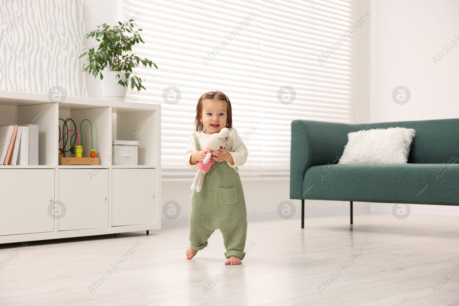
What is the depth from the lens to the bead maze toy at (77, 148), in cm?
260.5
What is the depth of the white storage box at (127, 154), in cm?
273.2
